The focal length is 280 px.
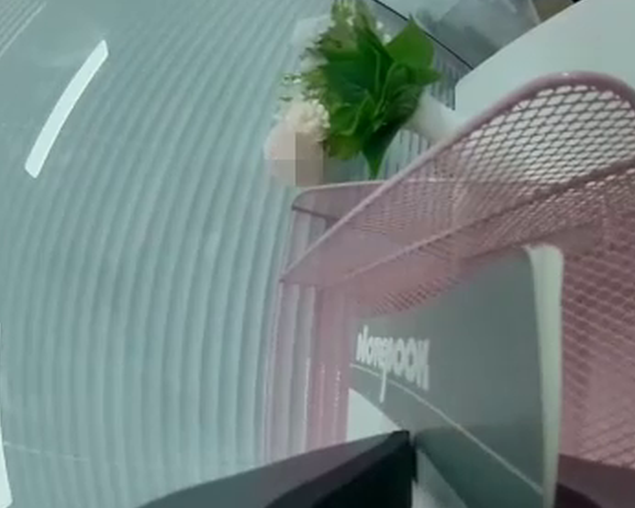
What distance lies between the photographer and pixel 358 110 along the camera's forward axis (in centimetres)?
25.6

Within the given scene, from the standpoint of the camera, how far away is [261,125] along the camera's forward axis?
398 millimetres

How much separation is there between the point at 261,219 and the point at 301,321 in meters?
0.14

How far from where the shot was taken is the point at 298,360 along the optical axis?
31.8 cm

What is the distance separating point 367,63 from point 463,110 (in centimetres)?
39.2

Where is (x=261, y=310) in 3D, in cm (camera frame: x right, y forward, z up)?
(-6.8, 34.0, -6.6)

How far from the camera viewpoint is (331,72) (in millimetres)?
299

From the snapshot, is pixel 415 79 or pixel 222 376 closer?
pixel 415 79

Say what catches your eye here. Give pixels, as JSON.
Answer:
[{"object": "notebook", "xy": [463, 371]}]

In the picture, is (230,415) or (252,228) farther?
(252,228)

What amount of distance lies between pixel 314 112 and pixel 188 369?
29.3 cm

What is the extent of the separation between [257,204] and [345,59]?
196mm

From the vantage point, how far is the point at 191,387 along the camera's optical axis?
296 mm

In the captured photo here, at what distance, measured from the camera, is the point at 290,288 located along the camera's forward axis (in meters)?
0.33

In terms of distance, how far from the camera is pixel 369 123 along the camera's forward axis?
26.6 cm

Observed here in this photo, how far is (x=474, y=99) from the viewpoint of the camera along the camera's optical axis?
515mm

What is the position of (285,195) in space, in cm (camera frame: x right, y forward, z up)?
(-4.3, 38.4, 7.7)

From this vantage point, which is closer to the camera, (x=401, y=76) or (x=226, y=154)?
(x=401, y=76)
